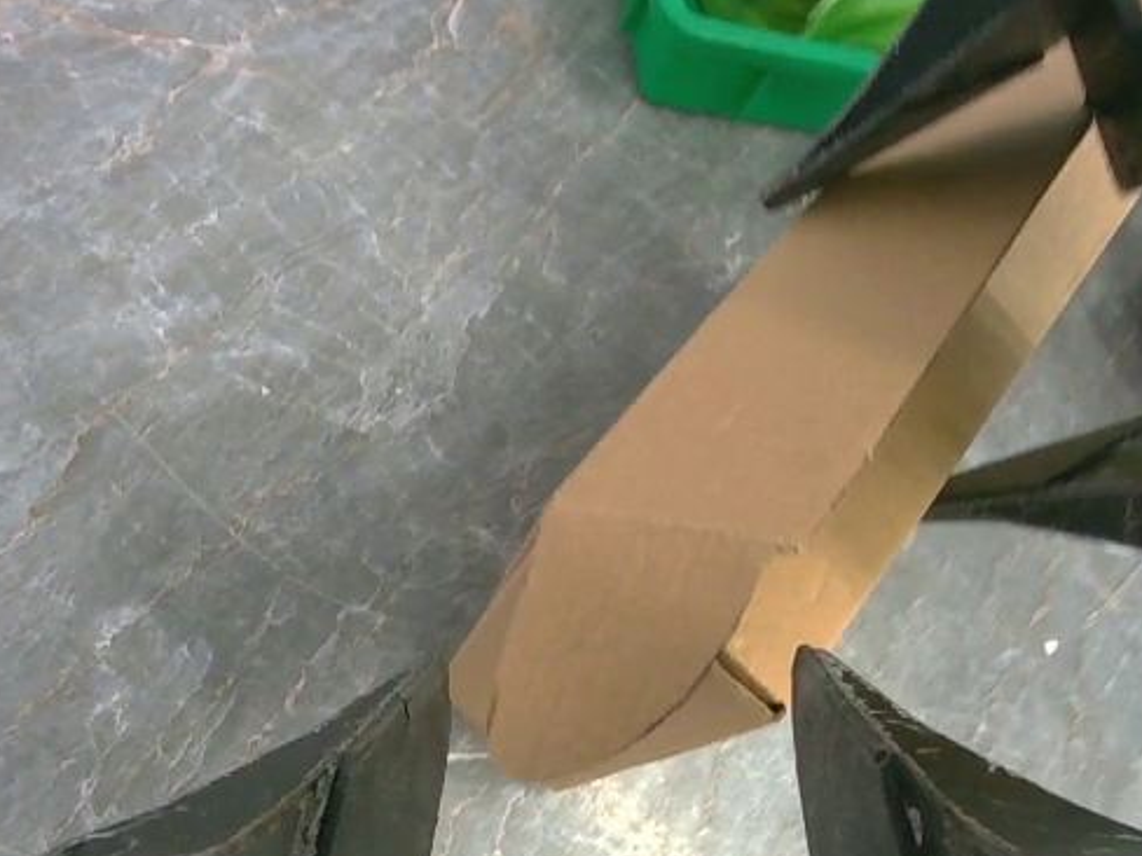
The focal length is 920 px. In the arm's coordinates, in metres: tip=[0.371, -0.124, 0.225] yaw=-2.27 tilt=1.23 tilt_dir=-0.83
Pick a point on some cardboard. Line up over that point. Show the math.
Cardboard: at (724, 532)
Where the gripper would land: (564, 710)
Error right in the image: about 0.020 m
Error up in the image: about 0.027 m
Image right, in the arm's axes = (cos(yaw), sin(yaw)) = (cos(-2.27), sin(-2.27)) = (-0.644, -0.765)
Image up, in the arm's axes = (-sin(yaw), cos(yaw)) = (0.765, -0.644)
Move = error right * image right + error up * image up = 0.020 * (-0.644, -0.765) + 0.027 * (0.765, -0.644) = (0.008, -0.033) m
Goal = tip + move = (0.371, -0.124) + (0.008, -0.033) = (0.379, -0.157) m
Length of the move = sqrt(0.008^2 + (-0.033)^2) = 0.034 m
Lined up already (within 0.02 m)? 0.034 >= 0.02, so no
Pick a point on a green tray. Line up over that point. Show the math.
Green tray: at (703, 64)
Where the gripper would land: (564, 710)
Error right in the image: about 0.099 m
Error up in the image: about 0.336 m
Image right, in the arm's axes = (cos(yaw), sin(yaw)) = (cos(-2.27), sin(-2.27)) = (-0.644, -0.765)
Image up, in the arm's axes = (-sin(yaw), cos(yaw)) = (0.765, -0.644)
Move = error right * image right + error up * image up = 0.099 * (-0.644, -0.765) + 0.336 * (0.765, -0.644) = (0.193, -0.292) m
Goal = tip + move = (0.371, -0.124) + (0.193, -0.292) = (0.564, -0.416) m
Length of the move = sqrt(0.193^2 + (-0.292)^2) = 0.350 m
Lined up already (within 0.02 m)? 0.350 >= 0.02, so no
